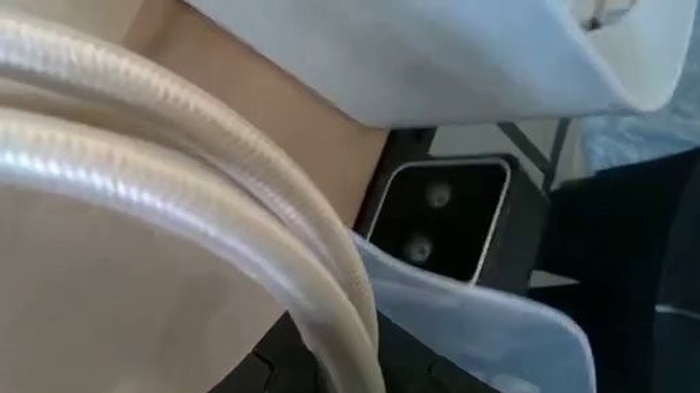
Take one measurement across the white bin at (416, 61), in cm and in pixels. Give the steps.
Physical span ~ 10.8 cm
Edge pixels: (276, 62), (683, 62)
Span in the image = 683 - 276 = 407 px
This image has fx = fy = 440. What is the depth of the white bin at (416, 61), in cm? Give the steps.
Depth = focal length * physical span / span in the image = 440 * 10.8 / 407 = 11.7 cm
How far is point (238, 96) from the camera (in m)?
0.130
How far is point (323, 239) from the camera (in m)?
0.071
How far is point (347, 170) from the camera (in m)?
0.152
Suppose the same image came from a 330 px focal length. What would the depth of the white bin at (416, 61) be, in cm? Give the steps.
Depth = focal length * physical span / span in the image = 330 * 10.8 / 407 = 8.8 cm
